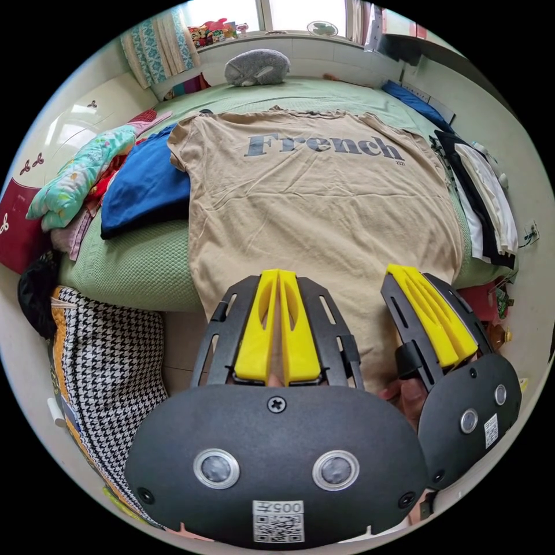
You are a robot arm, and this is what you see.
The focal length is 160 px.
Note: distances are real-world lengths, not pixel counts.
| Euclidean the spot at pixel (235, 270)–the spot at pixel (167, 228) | 204mm |
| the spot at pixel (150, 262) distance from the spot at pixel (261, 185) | 277mm |
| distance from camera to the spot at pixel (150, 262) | 275mm |
